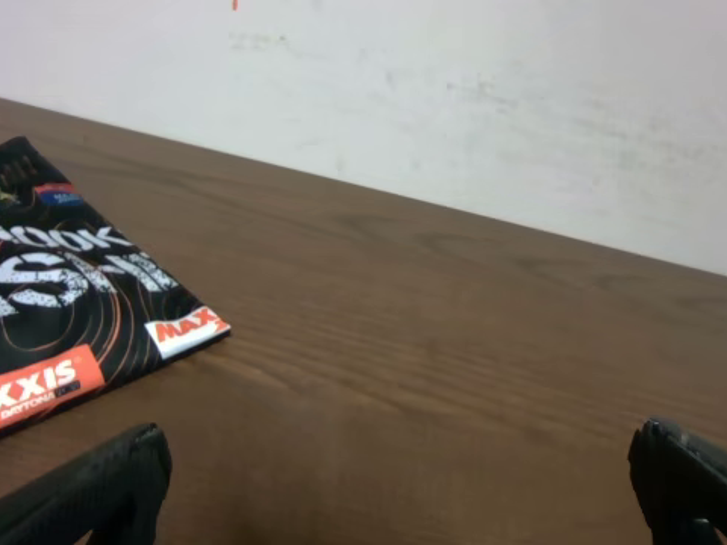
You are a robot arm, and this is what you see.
3D distance between the spot at pixel 11,424 and the spot at pixel 582,162 = 57 cm
the spot at pixel 650,364 farther than the spot at pixel 356,438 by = 12 cm
viewer distance to the spot at pixel 582,162 = 56 cm
depth of the spot at pixel 185,212 = 48 cm
the spot at pixel 37,491 depth value = 7 cm
